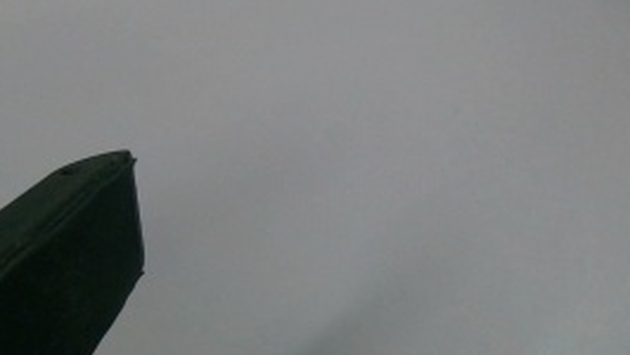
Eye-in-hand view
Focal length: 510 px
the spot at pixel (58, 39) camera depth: 0.253 metres
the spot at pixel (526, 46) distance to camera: 0.254 metres
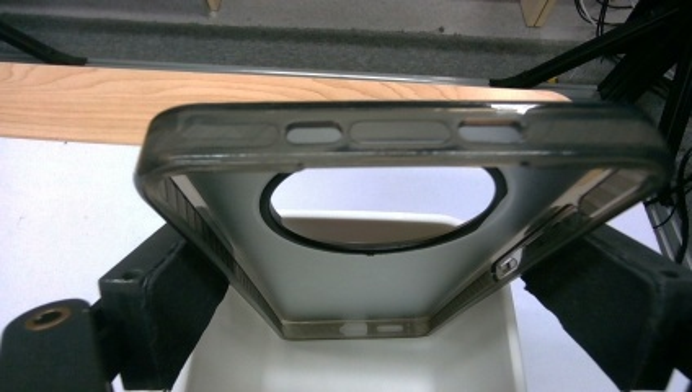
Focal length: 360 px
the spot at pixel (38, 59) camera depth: 1.126 metres
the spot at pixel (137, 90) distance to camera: 0.302 metres
